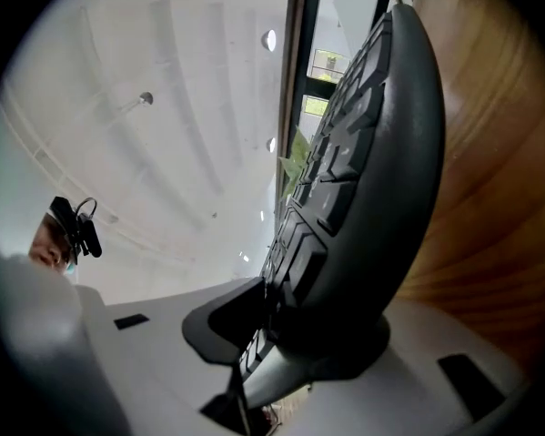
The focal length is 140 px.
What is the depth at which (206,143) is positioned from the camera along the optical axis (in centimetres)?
345.5

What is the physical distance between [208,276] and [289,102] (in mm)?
4909

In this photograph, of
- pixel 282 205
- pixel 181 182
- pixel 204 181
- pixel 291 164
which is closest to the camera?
pixel 291 164

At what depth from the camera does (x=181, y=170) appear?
3.04 meters

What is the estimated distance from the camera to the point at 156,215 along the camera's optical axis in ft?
8.75

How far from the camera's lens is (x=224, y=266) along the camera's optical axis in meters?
4.47

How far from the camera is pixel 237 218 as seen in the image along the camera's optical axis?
16.404ft

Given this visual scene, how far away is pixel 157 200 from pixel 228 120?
3.25 m

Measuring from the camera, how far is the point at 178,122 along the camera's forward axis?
2425mm

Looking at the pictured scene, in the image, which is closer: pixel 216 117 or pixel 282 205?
pixel 282 205

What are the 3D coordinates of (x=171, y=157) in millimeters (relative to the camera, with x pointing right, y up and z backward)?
(-2329, 1338, -2634)

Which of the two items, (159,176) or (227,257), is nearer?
(159,176)

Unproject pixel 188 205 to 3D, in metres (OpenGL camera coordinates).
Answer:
(-2.374, 0.343, -3.608)

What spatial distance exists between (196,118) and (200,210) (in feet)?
8.63

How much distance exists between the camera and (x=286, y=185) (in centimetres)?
76.1

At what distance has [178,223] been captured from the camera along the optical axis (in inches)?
132.93

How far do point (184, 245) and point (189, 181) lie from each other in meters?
1.84
